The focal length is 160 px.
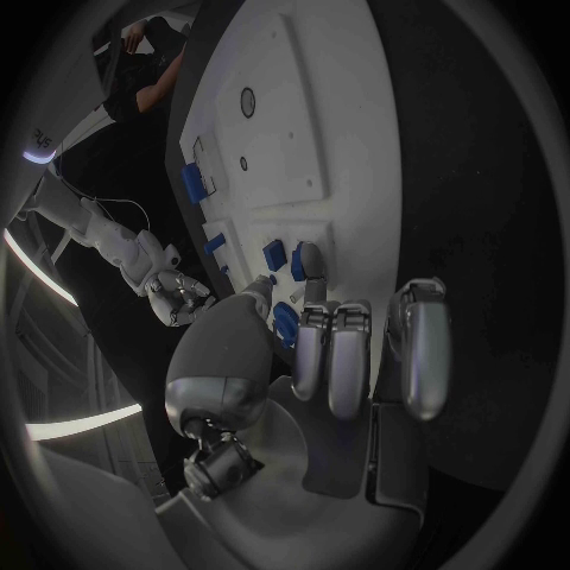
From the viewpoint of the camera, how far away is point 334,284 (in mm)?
144

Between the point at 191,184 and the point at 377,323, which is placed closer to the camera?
the point at 377,323

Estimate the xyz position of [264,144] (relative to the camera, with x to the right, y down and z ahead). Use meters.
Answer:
(-0.020, -0.098, 0.116)

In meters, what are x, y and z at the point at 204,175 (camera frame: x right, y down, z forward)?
(-0.127, -0.137, 0.203)

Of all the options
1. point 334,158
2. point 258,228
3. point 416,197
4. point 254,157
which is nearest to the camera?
point 416,197

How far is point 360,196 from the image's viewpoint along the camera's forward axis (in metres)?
0.09

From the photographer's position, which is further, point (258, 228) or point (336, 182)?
point (258, 228)

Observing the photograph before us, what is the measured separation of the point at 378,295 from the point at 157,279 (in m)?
0.46

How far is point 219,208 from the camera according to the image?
10.11 inches

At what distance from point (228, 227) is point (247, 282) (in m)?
0.09

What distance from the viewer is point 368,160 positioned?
78mm

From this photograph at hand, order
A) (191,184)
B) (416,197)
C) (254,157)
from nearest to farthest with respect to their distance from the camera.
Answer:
1. (416,197)
2. (254,157)
3. (191,184)

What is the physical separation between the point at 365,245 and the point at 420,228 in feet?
0.14

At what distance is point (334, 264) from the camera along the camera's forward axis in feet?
0.45

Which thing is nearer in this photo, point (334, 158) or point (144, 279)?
point (334, 158)

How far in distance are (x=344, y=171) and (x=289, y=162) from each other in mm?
43

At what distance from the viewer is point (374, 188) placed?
0.277 feet

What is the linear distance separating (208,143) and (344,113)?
18.4 centimetres

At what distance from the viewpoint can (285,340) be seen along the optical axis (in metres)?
0.26

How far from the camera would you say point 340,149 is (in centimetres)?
8.7

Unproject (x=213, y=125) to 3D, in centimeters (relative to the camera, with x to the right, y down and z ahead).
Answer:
(-9.9, -17.3, 15.8)

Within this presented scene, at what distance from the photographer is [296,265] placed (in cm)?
13.5

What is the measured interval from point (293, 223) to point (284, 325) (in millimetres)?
138
